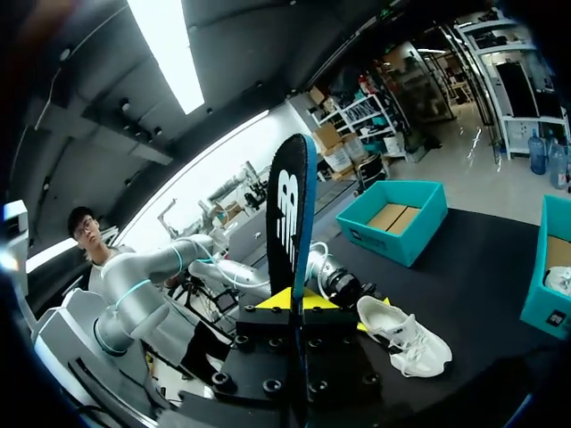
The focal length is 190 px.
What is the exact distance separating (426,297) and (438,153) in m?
3.267

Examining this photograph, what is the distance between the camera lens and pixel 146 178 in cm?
373.7

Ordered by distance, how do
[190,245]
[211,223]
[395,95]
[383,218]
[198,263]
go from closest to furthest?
[190,245], [198,263], [383,218], [211,223], [395,95]

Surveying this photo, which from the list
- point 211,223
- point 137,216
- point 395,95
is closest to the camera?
point 211,223

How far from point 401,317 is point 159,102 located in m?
3.805

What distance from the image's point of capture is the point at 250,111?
4300 millimetres

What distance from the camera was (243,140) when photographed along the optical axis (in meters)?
4.435

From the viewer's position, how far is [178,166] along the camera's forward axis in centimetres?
401.8

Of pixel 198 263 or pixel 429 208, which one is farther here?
pixel 198 263

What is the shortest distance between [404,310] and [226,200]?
4.494 meters

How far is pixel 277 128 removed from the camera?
463.7 centimetres

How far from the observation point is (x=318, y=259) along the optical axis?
1.946 ft

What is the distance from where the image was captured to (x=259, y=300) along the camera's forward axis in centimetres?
86.3

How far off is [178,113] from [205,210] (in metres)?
3.167

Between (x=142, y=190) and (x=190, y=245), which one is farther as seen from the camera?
(x=142, y=190)

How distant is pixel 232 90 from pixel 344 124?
2870mm

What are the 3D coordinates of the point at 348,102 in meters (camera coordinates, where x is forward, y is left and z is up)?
(3.190, -1.031, 2.403)

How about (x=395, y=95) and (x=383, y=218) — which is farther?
(x=395, y=95)

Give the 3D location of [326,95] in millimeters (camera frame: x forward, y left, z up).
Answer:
(3858, -716, 3053)

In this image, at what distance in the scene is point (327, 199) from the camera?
1498mm

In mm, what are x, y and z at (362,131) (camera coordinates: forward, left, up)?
(3583, -1406, 1915)

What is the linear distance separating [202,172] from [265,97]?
2642 millimetres

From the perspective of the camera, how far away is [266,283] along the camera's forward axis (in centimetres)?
58.9
